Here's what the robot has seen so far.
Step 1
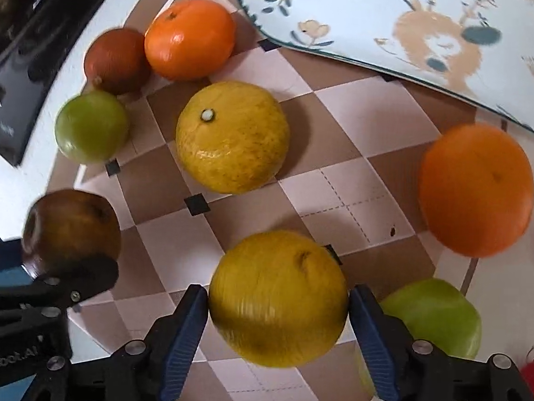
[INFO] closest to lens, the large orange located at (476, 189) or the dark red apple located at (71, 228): The large orange
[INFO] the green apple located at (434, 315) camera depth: 3.8 inches
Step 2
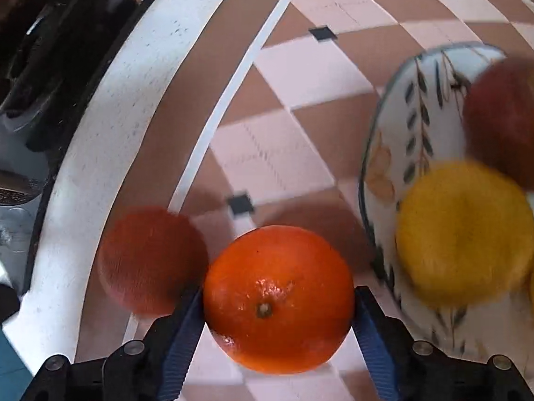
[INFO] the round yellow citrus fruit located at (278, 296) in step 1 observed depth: 3.9 inches
